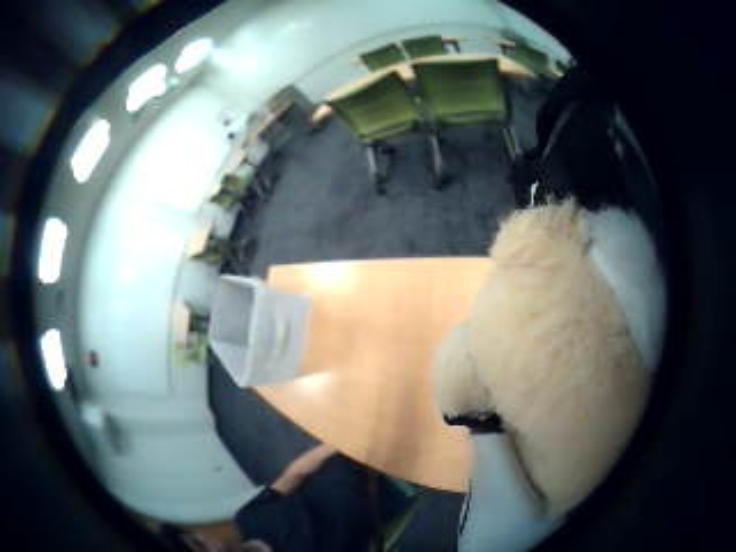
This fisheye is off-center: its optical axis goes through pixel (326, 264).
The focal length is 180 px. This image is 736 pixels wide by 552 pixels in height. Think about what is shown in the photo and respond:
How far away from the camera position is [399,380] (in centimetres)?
28.1

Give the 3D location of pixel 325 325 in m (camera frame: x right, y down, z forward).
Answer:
(-0.004, 0.148, 0.416)

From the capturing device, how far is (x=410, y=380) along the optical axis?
0.269 meters

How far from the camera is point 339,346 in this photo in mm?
377

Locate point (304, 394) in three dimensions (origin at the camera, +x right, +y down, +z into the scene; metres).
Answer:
(-0.057, 0.331, 0.384)

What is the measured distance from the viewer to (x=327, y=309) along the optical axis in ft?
1.400

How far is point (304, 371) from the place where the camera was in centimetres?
40.6

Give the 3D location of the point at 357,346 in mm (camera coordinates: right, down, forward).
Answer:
(65, 174, 353)

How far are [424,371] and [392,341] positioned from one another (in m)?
0.084

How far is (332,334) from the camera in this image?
39.6 centimetres

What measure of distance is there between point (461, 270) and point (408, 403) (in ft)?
0.873

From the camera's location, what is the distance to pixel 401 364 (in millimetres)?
290

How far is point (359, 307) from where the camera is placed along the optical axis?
1.239 feet

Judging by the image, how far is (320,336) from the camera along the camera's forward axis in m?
0.413
